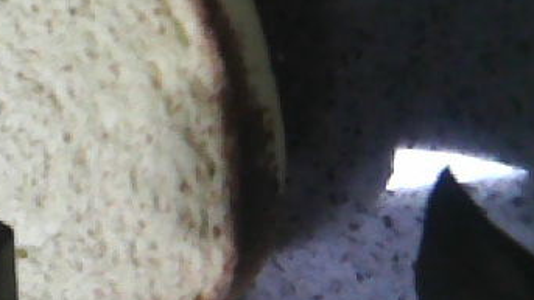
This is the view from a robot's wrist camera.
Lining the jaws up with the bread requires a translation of 4 cm left and 0 cm up.
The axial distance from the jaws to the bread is 6 cm.
